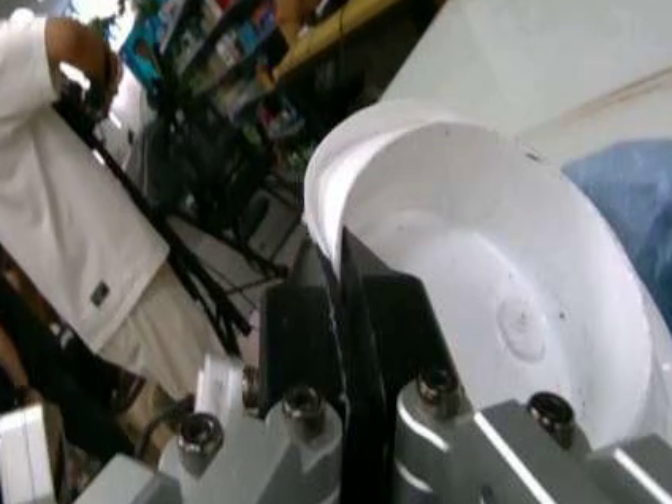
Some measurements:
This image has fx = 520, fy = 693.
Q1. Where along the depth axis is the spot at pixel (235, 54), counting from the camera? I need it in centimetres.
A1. 312.4 centimetres

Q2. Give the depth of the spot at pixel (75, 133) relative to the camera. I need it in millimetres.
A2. 1121 millimetres

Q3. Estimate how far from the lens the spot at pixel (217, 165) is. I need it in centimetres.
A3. 338.8 centimetres

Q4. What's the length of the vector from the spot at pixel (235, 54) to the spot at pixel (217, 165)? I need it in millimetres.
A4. 574 millimetres

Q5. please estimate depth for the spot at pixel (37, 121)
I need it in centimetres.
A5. 104.9 centimetres

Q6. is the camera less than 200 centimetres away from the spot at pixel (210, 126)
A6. no

